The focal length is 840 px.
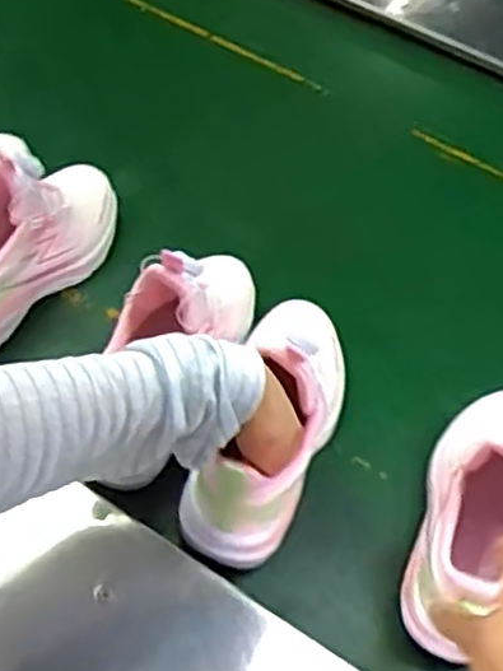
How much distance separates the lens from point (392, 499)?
686 millimetres

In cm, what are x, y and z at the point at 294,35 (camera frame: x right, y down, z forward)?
(6.0, -42.1, 116.3)

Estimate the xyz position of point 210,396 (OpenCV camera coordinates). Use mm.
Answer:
(-25, 37, 506)

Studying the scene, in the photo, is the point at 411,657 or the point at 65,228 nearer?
the point at 411,657

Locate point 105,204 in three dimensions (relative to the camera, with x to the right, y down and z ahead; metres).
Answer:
(-0.139, -0.124, 0.782)

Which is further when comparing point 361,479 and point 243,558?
point 361,479

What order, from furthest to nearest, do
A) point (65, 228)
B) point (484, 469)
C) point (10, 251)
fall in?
1. point (65, 228)
2. point (10, 251)
3. point (484, 469)

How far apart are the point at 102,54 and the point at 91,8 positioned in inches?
3.08

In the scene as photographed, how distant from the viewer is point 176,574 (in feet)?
2.003

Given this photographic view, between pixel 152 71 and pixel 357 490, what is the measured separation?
92.9cm

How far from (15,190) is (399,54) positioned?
66.5 cm

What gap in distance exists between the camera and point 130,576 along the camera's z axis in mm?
611

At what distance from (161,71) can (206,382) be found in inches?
39.50

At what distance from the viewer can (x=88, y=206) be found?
0.766 metres

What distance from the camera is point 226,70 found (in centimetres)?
133.7

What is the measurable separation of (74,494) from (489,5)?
2.784ft

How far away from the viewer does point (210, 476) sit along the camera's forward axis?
56.0 cm

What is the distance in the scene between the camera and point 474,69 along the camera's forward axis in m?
1.111

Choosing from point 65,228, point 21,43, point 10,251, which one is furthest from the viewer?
point 21,43

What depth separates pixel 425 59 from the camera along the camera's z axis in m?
1.122

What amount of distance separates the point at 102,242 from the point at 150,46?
0.687 metres

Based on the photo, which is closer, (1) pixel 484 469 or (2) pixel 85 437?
(2) pixel 85 437

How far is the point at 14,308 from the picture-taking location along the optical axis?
2.301 ft
